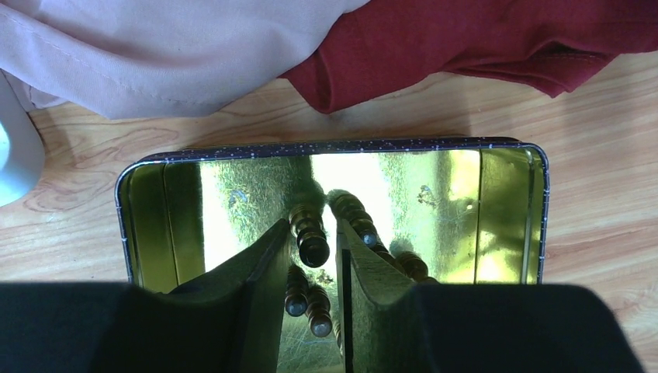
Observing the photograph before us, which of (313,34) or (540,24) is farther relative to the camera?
(540,24)

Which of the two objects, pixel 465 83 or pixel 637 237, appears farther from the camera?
pixel 637 237

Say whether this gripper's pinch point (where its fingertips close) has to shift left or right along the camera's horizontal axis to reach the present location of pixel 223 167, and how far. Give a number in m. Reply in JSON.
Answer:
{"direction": "left", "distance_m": 0.045}

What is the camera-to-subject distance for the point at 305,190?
0.573ft

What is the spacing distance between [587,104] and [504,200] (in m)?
0.09

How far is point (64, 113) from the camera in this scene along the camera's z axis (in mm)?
158

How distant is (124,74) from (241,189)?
7.2 centimetres

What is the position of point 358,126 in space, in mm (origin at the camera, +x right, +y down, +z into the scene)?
(17, -31, 177)

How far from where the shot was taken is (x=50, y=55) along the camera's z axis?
118 mm

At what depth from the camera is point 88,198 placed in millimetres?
167

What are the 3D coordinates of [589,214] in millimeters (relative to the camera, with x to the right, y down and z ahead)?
(164, 18, 206)

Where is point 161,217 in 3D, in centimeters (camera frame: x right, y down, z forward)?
(-7.7, 1.6, 15.5)

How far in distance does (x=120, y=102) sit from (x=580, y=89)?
0.770ft

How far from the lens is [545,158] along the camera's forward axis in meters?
0.13

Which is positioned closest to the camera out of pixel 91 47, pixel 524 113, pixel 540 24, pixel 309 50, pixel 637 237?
pixel 91 47

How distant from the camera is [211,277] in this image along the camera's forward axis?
8.4cm

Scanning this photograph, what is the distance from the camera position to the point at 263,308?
86 millimetres

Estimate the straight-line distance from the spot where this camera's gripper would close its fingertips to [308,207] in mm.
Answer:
27

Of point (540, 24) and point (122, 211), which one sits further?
point (540, 24)

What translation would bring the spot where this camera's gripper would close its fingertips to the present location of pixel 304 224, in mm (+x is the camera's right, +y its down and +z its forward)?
(-4, -1, 6)

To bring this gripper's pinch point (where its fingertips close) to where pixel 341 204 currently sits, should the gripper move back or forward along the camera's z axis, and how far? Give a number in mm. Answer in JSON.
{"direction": "forward", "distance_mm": 23}

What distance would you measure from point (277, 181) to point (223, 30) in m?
0.07

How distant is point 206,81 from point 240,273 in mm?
85

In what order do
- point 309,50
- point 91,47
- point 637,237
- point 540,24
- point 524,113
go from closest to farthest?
point 91,47 < point 309,50 < point 540,24 < point 524,113 < point 637,237

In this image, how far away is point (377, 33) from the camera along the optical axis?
0.15 m

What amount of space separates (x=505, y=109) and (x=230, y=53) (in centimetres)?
14.8

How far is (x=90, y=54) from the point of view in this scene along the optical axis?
4.67 inches
